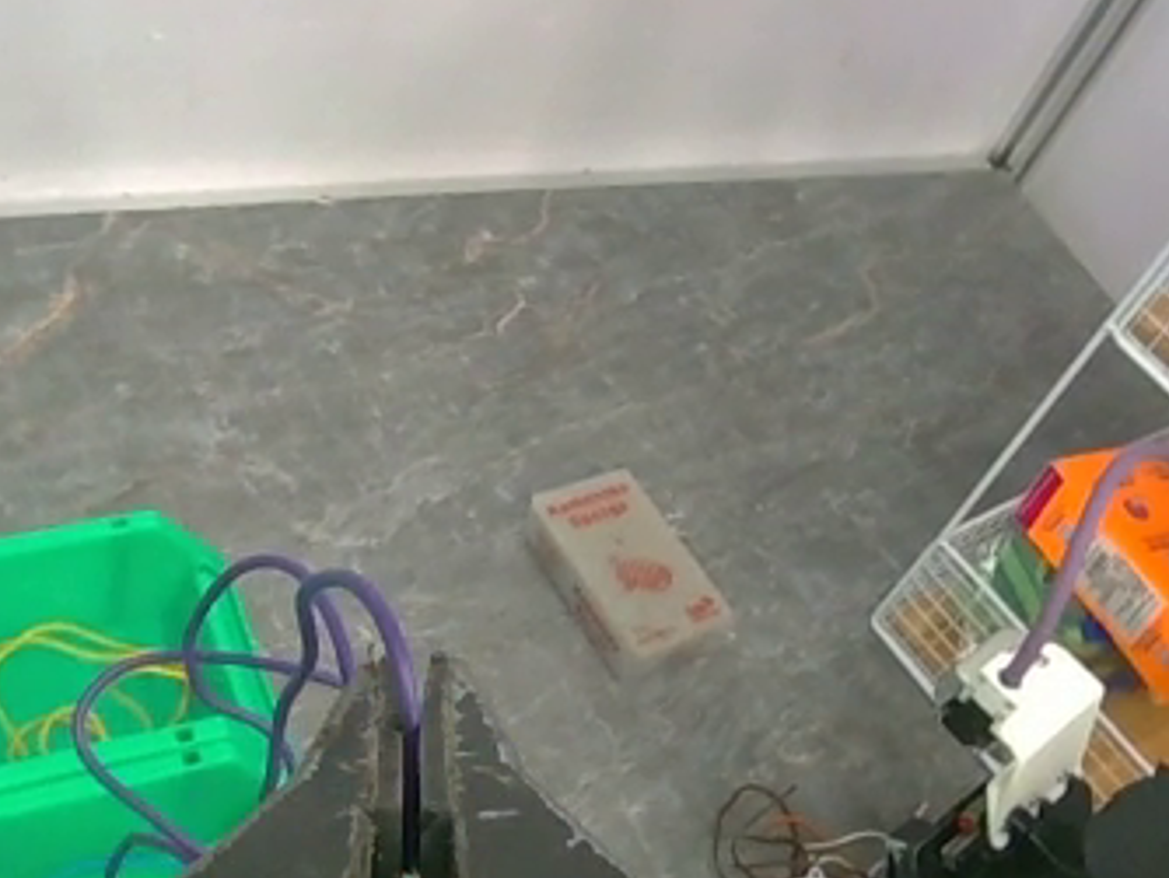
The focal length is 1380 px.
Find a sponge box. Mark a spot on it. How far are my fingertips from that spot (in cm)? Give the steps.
Where the fingertips would meet: at (412, 700), depth ≈ 14.9 cm
Sponge box: at (642, 596), depth ≈ 72.2 cm
Forward = object depth − fingertip depth = 72.2 − 14.9 = 57.3 cm
Right of the fingertips ≈ 11.1 cm
Down from the fingertips ≈ 2.0 cm
Straight-line distance = √(forward² + right² + down²) = √(57.3² + 11.1² + 2.0²) = 58.4 cm
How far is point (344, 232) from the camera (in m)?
0.887
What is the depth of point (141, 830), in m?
0.579
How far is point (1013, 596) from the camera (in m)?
0.741
